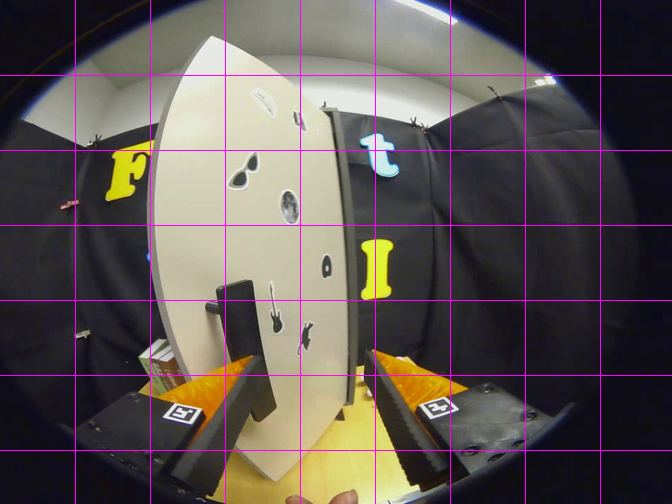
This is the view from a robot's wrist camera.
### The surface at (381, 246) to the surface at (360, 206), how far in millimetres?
255

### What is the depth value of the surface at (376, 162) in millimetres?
1079

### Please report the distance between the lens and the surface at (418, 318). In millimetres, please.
1262

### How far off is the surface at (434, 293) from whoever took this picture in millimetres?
1231

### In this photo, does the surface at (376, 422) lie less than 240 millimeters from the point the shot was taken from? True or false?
False

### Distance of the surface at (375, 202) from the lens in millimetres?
1112

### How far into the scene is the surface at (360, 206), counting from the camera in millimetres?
1094

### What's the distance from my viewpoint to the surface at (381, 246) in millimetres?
1148

